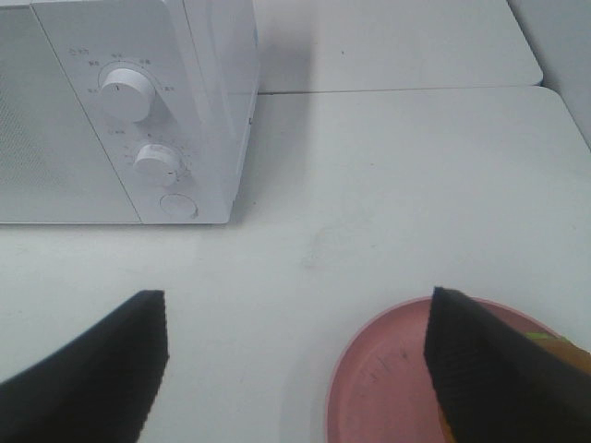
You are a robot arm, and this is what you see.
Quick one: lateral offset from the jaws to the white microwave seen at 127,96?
11.8 centimetres left
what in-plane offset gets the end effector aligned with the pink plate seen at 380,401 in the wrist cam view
7.0 centimetres right and 20.2 centimetres down
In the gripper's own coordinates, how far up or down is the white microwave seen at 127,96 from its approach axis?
2.4 centimetres up
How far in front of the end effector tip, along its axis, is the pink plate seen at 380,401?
around 18.1 centimetres
